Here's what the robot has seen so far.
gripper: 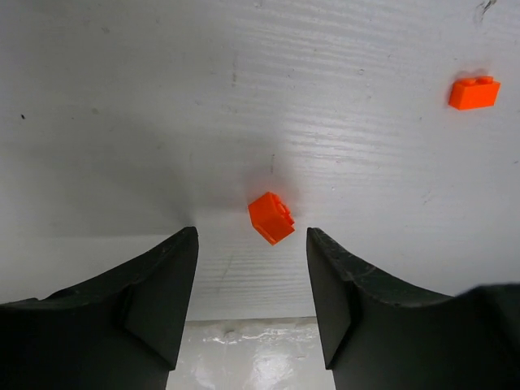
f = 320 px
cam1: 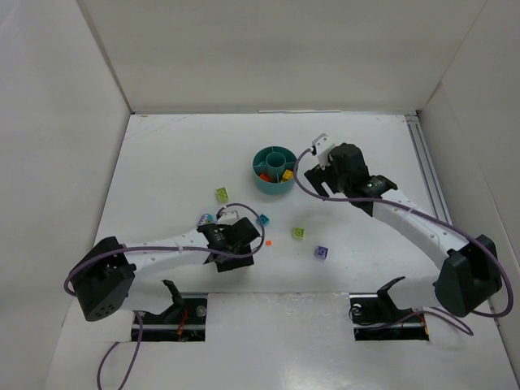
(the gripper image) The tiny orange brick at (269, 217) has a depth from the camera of 14.2 centimetres.
